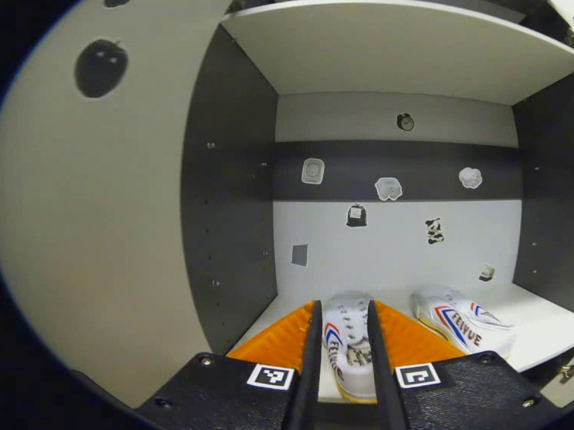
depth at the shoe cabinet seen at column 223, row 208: 26 cm
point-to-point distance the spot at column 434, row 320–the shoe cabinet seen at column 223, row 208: 30 cm
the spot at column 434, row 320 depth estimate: 24 cm
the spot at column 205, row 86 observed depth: 20 cm
